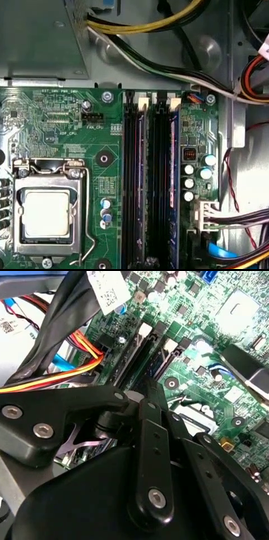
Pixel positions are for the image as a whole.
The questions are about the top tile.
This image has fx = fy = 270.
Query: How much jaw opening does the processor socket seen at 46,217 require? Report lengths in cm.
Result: 4.9
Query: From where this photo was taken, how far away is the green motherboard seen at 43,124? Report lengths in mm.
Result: 191
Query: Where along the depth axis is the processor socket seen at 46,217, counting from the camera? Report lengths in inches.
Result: 7.2
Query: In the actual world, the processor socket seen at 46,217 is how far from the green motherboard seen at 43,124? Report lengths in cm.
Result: 6.4
